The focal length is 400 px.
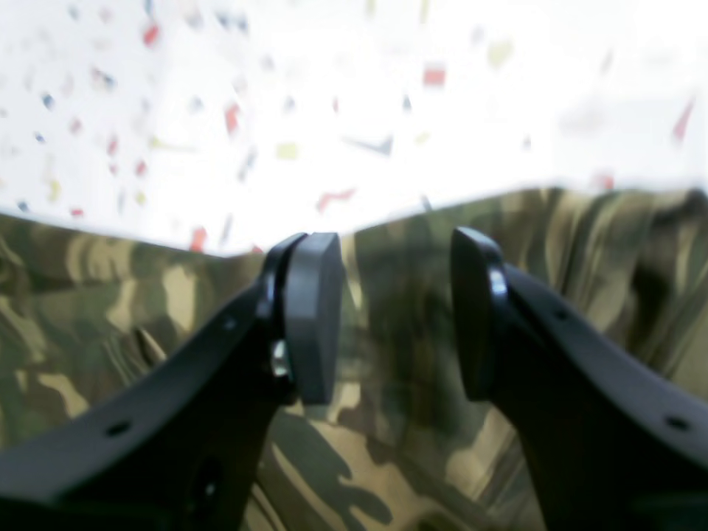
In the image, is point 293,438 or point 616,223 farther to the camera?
point 293,438

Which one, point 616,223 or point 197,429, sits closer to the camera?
point 197,429

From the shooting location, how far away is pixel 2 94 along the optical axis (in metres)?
0.249

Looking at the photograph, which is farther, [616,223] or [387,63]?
[387,63]

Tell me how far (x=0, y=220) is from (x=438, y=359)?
0.759 ft

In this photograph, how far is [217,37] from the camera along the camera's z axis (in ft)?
0.637

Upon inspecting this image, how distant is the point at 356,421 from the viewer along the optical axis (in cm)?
15.3

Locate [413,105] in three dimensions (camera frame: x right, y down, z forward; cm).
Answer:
(2.4, -6.4, 15.9)

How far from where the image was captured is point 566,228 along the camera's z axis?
0.363ft

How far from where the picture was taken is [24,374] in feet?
0.597

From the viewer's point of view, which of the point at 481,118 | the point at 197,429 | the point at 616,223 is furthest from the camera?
the point at 481,118

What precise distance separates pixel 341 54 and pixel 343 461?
0.163 metres

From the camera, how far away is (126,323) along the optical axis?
17.0 centimetres

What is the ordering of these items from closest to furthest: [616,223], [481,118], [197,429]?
[197,429]
[616,223]
[481,118]

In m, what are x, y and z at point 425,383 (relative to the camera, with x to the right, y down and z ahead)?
(0.026, 0.042, 0.140)

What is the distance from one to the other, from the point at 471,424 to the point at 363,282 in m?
0.061

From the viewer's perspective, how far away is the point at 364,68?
0.549 ft

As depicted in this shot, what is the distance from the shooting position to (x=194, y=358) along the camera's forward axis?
0.239 ft

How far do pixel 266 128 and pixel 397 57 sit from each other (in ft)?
0.209

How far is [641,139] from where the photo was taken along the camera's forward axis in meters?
0.131

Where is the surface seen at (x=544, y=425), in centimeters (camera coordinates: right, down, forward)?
(3.6, 3.0, 7.2)

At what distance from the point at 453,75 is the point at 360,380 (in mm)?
123

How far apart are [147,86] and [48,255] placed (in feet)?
0.306
